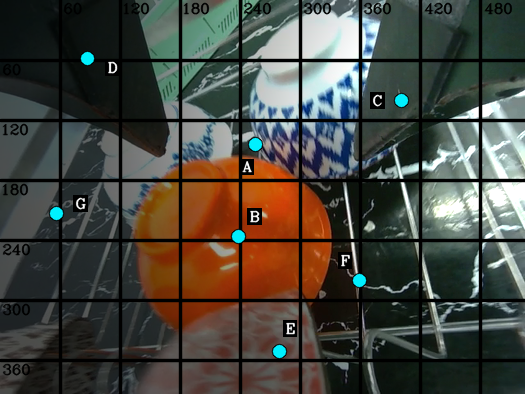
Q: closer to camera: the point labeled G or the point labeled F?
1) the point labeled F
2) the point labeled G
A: 1
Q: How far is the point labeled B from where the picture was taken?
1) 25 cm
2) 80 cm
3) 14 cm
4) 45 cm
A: 3
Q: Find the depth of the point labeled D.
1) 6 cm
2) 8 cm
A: 2
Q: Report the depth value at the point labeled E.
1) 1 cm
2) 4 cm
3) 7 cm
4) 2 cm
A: 3
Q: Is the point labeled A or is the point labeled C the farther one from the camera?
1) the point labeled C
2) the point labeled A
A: 2
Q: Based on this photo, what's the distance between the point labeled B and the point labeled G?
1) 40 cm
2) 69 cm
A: 1
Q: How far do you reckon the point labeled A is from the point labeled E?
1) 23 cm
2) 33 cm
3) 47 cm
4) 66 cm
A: 1
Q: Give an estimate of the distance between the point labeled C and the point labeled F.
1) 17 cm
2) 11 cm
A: 2
